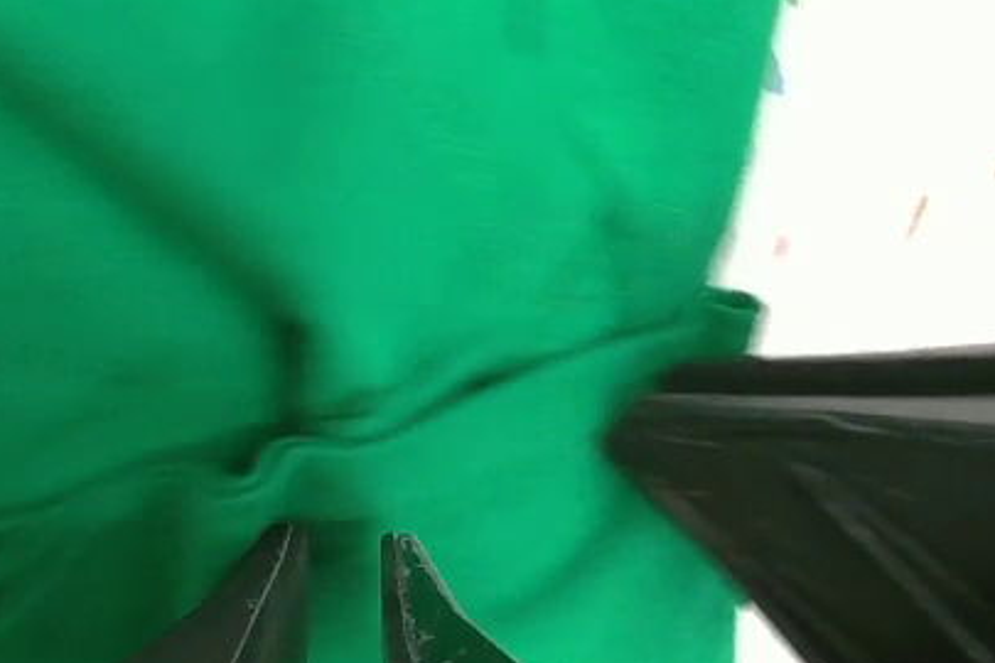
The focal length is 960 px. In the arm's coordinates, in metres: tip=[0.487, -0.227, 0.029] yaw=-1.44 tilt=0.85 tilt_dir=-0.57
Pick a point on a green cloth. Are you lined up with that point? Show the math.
Green cloth: pixel (114, 185)
Where the gripper would land, going straight down: (336, 546)
Error right in the image ≈ -0.033 m
Error up in the image ≈ 0.055 m
Image right, in the arm's axes = (cos(yaw), sin(yaw)) = (cos(-1.44), sin(-1.44)) = (0.130, -0.991)
Image up, in the arm's axes = (-sin(yaw), cos(yaw)) = (0.991, 0.130)
Move = error right × image right + error up × image up = -0.033 × (0.130, -0.991) + 0.055 × (0.991, 0.130) = (0.050, 0.040) m
New position = tip + move = (0.487, -0.227) + (0.050, 0.040) = (0.537, -0.187) m
Length of the move = √(0.050² + 0.040²) = 0.064 m
Lined up (within 0.02 m)? 0.064 ≥ 0.02, so no
